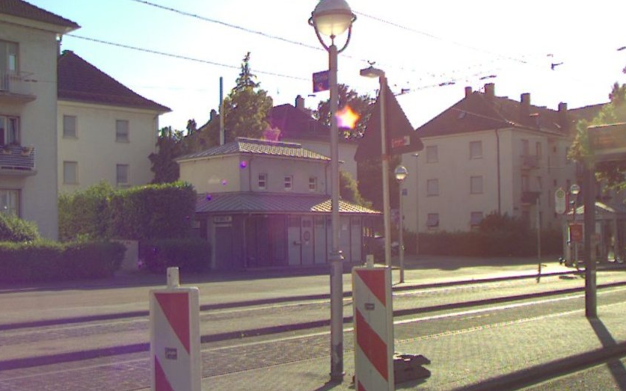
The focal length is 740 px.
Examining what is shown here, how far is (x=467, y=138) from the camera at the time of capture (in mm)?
67101

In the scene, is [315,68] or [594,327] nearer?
[315,68]

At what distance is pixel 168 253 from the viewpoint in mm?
29209

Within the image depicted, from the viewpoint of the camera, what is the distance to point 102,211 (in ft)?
110

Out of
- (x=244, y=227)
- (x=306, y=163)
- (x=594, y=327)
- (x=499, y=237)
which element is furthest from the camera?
(x=499, y=237)

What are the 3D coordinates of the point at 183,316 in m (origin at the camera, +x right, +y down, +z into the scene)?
(-2.54, 2.30, 14.35)

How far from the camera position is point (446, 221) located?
68.1 meters

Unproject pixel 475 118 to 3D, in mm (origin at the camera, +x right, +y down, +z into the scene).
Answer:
(13408, -6256, 67592)

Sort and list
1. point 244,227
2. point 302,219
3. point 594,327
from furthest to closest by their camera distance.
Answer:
1. point 302,219
2. point 244,227
3. point 594,327

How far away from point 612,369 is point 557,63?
1036 centimetres

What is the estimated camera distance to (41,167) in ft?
95.7

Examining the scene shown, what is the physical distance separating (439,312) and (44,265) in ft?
47.0

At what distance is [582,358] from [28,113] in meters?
24.7

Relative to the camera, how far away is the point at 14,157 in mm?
27449

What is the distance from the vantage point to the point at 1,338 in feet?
36.3

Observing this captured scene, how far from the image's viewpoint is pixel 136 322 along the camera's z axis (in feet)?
43.9

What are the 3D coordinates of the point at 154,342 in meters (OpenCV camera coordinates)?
(-2.23, 2.00, 10.26)

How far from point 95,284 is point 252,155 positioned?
13.6 meters

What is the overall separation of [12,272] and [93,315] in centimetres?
1060

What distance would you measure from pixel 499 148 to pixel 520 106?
348 inches

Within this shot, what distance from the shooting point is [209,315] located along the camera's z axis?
579 inches

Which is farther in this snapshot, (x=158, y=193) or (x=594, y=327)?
(x=158, y=193)

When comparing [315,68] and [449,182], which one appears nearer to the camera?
[315,68]
